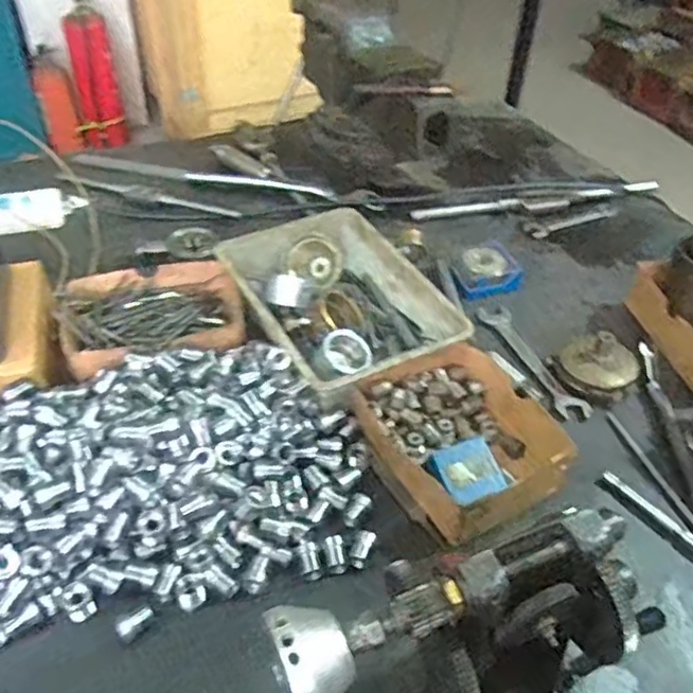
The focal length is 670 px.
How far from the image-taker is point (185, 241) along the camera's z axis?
803 millimetres

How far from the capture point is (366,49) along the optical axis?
0.997 metres

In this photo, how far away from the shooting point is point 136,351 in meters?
0.635

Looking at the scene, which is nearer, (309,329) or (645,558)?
(645,558)

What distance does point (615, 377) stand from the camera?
66.4 centimetres

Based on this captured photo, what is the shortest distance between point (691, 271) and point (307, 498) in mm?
458

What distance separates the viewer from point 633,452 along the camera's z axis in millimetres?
625

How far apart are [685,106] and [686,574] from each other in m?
2.438

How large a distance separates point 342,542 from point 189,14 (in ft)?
6.153

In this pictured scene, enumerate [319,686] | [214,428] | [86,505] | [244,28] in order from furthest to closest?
[244,28] > [214,428] > [86,505] > [319,686]

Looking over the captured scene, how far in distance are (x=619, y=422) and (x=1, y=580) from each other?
21.28 inches

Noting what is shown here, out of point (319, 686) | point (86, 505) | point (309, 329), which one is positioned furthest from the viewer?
point (309, 329)

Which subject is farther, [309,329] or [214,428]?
[309,329]

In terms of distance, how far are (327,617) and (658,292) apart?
1.847 ft

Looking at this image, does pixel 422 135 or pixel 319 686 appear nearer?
pixel 319 686

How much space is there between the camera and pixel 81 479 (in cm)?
50.9

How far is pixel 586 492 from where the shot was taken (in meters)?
0.585

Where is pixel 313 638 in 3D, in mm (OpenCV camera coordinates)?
(-15, 131, 303)

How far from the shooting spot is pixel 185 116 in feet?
7.188

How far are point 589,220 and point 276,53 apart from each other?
1.509m

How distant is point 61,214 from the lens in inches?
34.45

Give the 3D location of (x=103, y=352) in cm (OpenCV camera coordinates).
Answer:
(-23.1, 0.6, 64.2)

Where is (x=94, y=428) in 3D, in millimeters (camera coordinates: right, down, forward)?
(-199, 65, 534)
